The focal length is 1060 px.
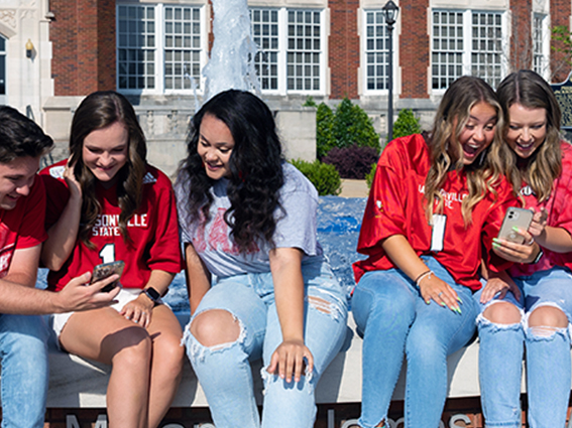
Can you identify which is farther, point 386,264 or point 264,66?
point 264,66

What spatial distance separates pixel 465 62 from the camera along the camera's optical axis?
107 feet

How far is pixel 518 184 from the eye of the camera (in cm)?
455

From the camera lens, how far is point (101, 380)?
418 cm

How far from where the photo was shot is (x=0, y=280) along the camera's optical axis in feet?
12.6

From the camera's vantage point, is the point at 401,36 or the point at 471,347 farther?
the point at 401,36

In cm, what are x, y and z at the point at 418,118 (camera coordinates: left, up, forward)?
(-390, 283, 3125)

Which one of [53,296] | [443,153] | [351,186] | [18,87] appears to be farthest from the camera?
[18,87]

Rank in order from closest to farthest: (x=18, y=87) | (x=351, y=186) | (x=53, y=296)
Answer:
1. (x=53, y=296)
2. (x=351, y=186)
3. (x=18, y=87)

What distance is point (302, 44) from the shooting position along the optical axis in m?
32.0

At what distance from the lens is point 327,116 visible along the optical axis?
30.0 m

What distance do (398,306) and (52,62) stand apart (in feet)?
83.0

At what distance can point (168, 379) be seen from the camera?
4.06 meters

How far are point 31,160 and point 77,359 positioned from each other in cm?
84

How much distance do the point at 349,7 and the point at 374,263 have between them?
28228 millimetres

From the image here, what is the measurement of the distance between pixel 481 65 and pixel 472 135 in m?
29.1

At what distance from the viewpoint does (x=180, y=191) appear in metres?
4.46

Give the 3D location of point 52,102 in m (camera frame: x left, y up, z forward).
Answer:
(6.16, 2.96, 27.98)

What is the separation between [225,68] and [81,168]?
1539 centimetres

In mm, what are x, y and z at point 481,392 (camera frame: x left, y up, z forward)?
(-790, -721, 4269)

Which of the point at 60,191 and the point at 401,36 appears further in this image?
the point at 401,36

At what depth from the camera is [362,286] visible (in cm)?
444

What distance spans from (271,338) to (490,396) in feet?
3.01
